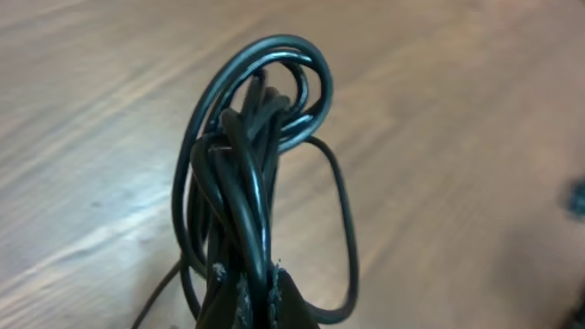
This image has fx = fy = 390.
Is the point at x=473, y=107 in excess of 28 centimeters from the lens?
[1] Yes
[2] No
1
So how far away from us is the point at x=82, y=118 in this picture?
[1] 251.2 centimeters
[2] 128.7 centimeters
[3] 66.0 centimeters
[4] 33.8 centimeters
4
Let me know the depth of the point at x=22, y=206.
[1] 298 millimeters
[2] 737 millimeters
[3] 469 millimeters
1
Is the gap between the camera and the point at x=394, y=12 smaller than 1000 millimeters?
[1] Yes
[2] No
1
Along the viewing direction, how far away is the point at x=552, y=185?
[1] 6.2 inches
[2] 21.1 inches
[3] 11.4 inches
2
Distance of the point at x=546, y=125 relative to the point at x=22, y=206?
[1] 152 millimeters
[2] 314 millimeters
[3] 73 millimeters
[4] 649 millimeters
4
